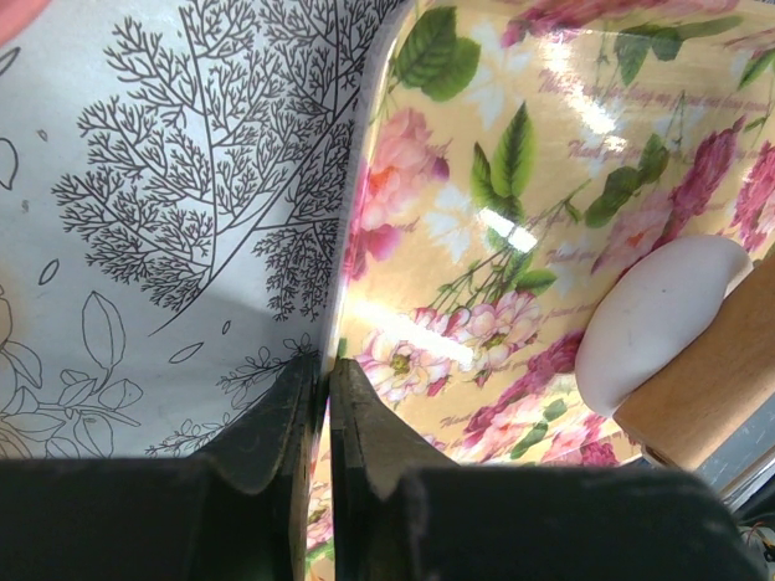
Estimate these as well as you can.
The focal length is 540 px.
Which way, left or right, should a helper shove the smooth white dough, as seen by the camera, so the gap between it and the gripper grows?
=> Right
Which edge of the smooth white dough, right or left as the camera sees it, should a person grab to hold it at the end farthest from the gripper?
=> Right
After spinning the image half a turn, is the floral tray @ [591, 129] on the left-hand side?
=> Yes
